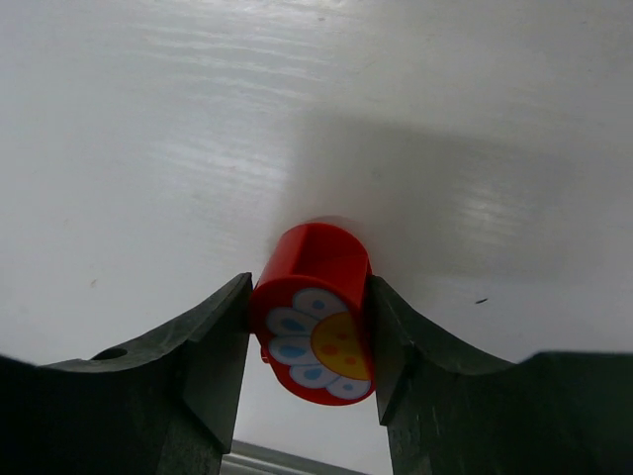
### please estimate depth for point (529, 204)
around 12.8 cm

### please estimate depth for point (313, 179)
around 13.8 cm

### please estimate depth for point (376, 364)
around 11.9 cm

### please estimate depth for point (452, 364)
around 6.7 cm

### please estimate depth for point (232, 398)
around 11.5 cm

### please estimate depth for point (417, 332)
around 8.9 cm

